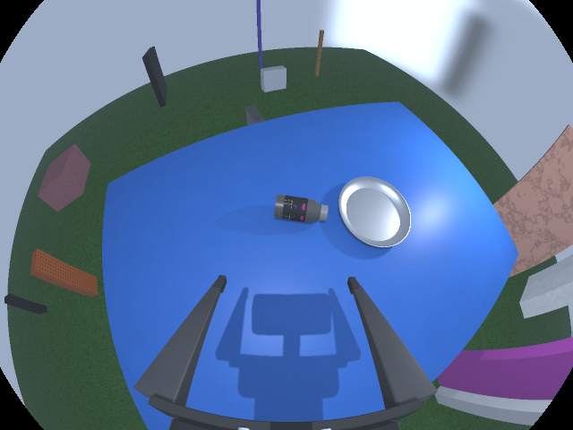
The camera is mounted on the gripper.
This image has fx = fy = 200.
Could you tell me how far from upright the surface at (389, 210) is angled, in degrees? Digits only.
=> 90
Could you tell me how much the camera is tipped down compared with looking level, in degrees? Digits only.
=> 61
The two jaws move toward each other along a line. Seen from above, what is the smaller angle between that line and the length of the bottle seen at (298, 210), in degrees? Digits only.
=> 8
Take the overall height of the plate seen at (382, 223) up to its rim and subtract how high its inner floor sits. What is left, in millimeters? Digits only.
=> 17
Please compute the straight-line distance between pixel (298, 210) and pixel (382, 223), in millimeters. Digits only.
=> 187
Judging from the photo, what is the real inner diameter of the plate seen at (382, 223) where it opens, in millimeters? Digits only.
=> 168
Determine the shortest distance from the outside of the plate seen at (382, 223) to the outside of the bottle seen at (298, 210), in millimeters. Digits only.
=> 26
